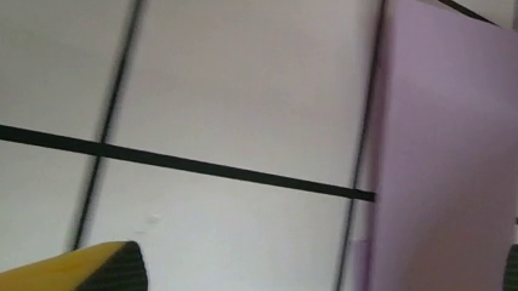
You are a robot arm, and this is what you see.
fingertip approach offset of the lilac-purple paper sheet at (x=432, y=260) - 10 cm.
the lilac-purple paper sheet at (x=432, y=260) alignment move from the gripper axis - 5 cm right, 10 cm down.
